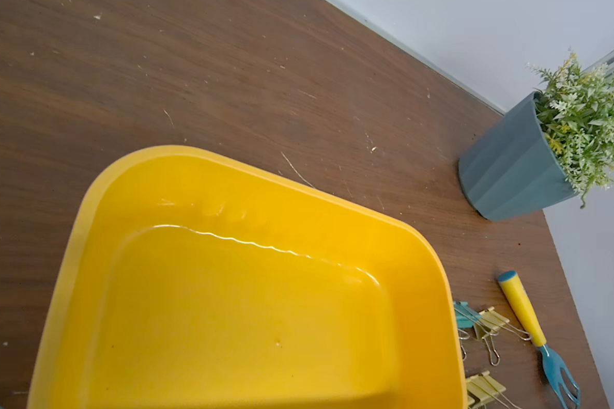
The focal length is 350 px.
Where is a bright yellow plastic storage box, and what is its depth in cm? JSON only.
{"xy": [253, 305], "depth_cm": 24.6}
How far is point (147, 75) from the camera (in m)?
0.260
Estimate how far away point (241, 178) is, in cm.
20.5
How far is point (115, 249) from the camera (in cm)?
20.3
